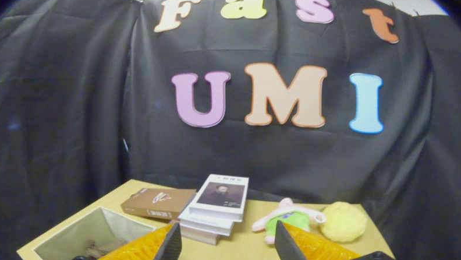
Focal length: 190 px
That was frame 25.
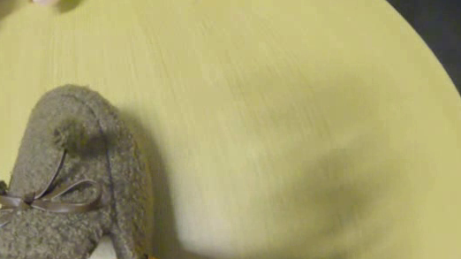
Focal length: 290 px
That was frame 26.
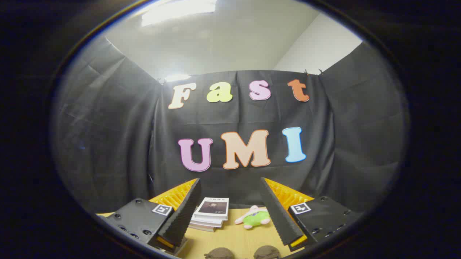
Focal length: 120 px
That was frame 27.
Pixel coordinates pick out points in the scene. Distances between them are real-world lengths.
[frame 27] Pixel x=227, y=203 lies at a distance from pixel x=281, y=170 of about 476mm.
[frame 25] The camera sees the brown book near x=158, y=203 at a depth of 596mm.
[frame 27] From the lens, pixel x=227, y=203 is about 570mm away.
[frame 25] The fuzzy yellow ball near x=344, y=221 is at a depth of 453mm.
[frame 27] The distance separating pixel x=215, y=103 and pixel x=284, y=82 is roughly 726mm.
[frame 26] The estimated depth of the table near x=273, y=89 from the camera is 268mm.
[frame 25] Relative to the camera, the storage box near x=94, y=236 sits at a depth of 323mm.
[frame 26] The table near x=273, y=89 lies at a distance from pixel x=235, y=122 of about 54mm.
